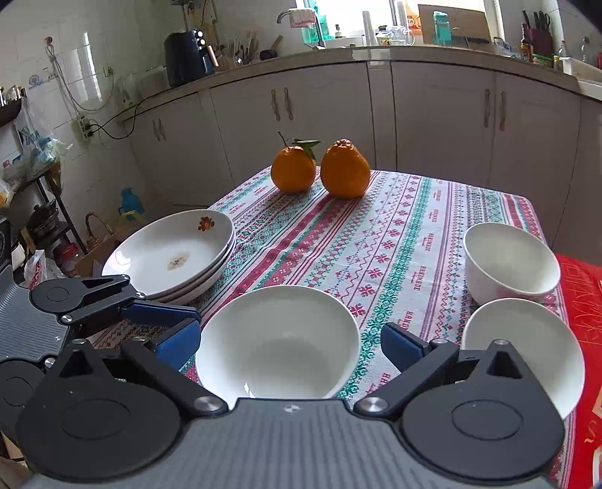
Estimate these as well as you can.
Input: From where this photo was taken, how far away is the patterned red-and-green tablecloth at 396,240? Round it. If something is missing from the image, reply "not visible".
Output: From the lens, the patterned red-and-green tablecloth at 396,240 is about 34 centimeters away.
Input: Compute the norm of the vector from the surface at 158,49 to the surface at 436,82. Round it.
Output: Straight-line distance, the surface at 158,49 to the surface at 436,82: 182 centimeters.
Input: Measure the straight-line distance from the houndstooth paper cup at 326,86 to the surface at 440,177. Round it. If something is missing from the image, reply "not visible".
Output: not visible
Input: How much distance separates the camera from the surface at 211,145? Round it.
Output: Relative to the camera, the surface at 211,145 sits at a depth of 133 centimeters.
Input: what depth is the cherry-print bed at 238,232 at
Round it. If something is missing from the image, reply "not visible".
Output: not visible
